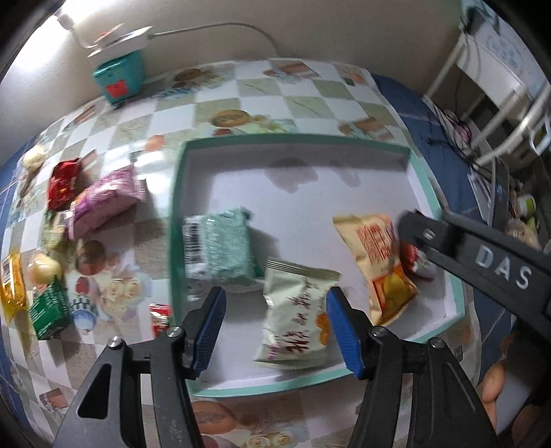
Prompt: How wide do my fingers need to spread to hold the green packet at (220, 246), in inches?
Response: About 2 in

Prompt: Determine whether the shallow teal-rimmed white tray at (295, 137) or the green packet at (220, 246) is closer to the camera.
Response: The green packet

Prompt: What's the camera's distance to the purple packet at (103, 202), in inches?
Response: About 6 in

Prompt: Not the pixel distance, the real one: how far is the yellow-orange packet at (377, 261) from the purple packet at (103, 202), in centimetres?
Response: About 25 cm

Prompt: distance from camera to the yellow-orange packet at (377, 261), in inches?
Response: About 6 in

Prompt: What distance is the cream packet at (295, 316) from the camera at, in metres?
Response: About 0.15 m

